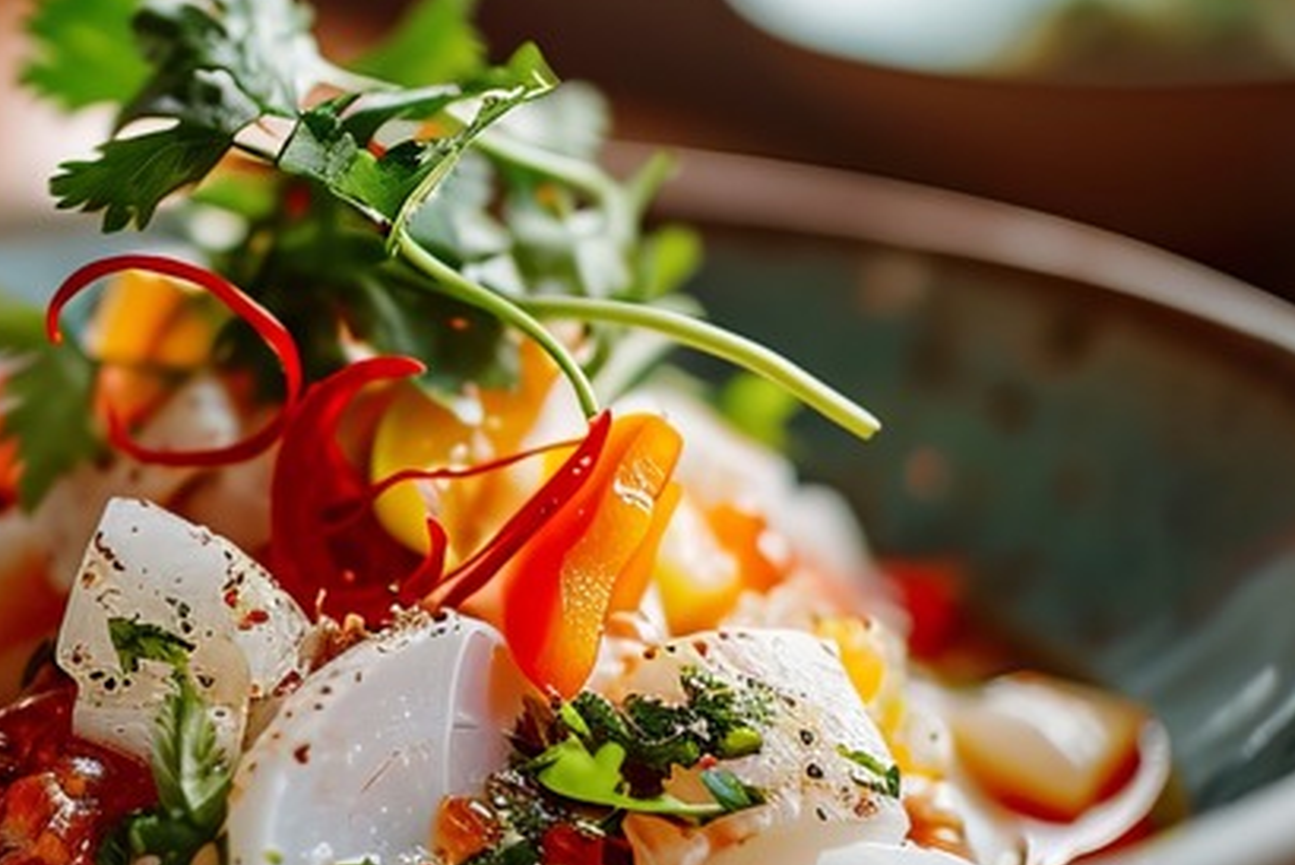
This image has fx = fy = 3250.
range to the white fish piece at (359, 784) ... 230 mm
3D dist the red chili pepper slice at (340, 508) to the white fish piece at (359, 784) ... 34 mm
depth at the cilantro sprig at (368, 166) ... 243 mm
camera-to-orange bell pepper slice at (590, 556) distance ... 244 mm
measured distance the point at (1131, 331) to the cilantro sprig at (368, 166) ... 98 mm
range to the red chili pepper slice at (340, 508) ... 258 mm
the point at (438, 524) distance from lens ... 252 mm
